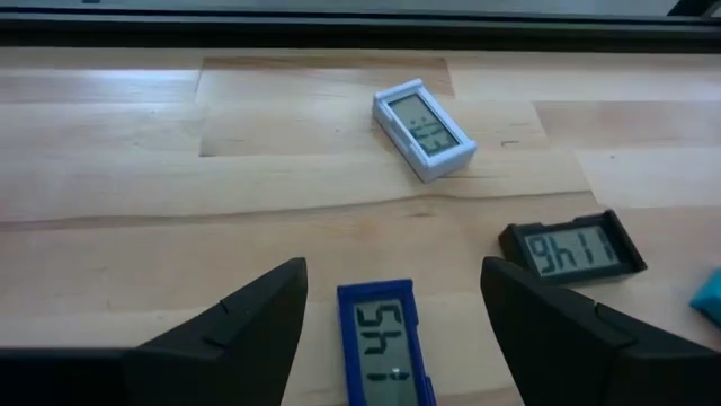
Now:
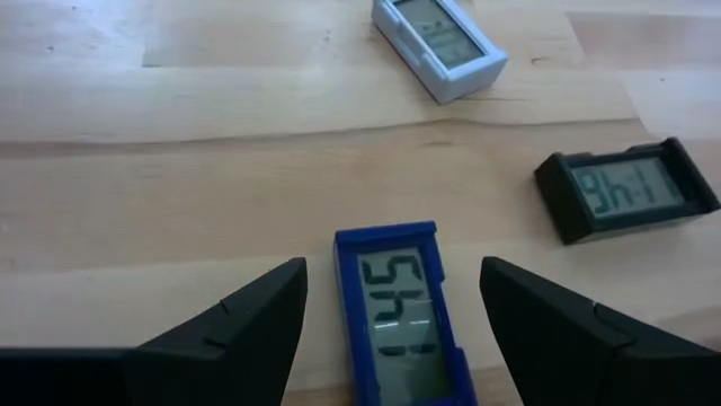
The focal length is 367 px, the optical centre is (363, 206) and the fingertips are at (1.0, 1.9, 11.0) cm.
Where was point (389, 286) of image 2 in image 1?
[376, 328]
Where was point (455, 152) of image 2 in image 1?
[434, 222]
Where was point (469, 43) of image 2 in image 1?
[447, 134]
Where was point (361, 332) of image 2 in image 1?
[353, 362]
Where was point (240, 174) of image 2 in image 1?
[268, 240]
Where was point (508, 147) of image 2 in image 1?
[479, 216]
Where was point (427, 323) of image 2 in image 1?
[404, 356]
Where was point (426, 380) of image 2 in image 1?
[401, 400]
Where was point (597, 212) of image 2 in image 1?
[543, 272]
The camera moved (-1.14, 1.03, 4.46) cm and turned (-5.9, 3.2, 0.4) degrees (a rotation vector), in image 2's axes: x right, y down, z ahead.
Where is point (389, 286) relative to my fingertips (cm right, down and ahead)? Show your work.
Match in image 1: (376, 328)
Lens distortion: small
Without the rotation = (376, 328) rotated by (5.9, -3.2, -0.4) degrees = (356, 287)
Parallax in x = 356 − 389 = -33 px
Pixels from centre = 356 − 363 = -7 px
Depth = (focal length × move right − pixels from centre × move ahead) / parallax = (367 × (-1.14) − (-7) × 4.46) / (-33) = (-418.38 − (-31.22)) / (-33) = -387.16 / (-33) = 11.7 cm
Right of the camera = (x − centre x) × depth / focal length = (389 − 363) × 11.7 / 367 = 0.8 cm
Down from the camera = (y − centre y) × depth / focal length = (286 − 206) × 11.7 / 367 = 2.6 cm
From the fingertips = (right, down, depth) − fingertips = (0.8, 2.6, 11.7) − (1.0, 1.9, 11.0) = (-0.2, 0.7, 0.7) cm
Between the fingers? yes
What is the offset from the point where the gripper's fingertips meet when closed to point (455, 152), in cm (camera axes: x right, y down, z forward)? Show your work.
Match in image 1: (434, 222)
Lens distortion: small
Without the rotation = (434, 222) rotated by (5.9, -3.2, -0.4) degrees = (413, 184)
Parallax in x = 413 − 455 = -42 px
Pixels from centre = 413 − 363 = 50 px
Depth = (focal length × move right − pixels from centre × move ahead) / parallax = (367 × (-1.14) − 50 × 4.46) / (-42) = (-418.38 − 223) / (-42) = -641.38 / (-42) = 15.3 cm
Right of the camera = (x − centre x) × depth / focal length = (455 − 363) × 15.3 / 367 = 3.8 cm
Down from the camera = (y − centre y) × depth / focal length = (152 − 206) × 15.3 / 367 = -2.3 cm
From the fingertips = (right, down, depth) − fingertips = (3.8, -2.3, 15.3) − (1.0, 1.9, 11.0) = (2.8, -4.2, 4.3) cm
Between the fingers? no
